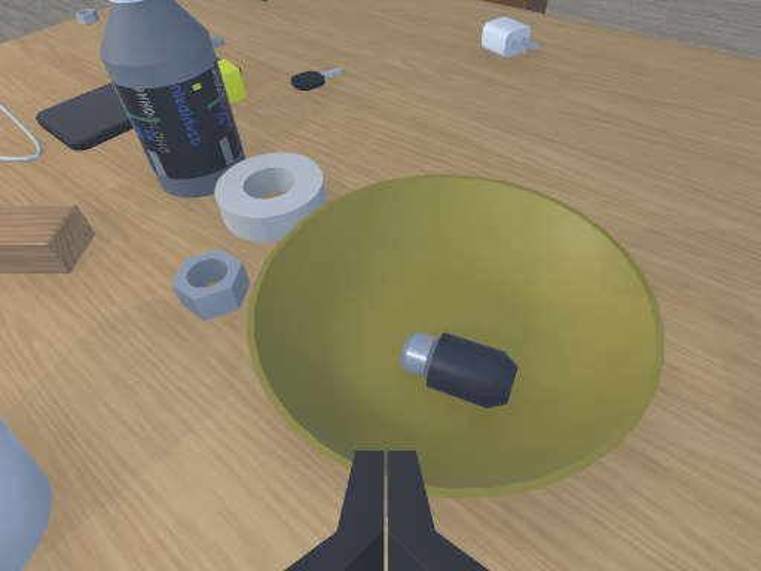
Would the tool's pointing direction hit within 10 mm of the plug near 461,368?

No.

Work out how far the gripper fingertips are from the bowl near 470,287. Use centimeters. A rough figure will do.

15 cm.

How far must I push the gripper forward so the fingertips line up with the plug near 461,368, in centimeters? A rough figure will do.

7 cm.

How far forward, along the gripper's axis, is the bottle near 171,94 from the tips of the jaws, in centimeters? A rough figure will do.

18 cm.

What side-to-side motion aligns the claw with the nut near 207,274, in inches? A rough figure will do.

Left 4 in.

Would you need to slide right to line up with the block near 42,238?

No.

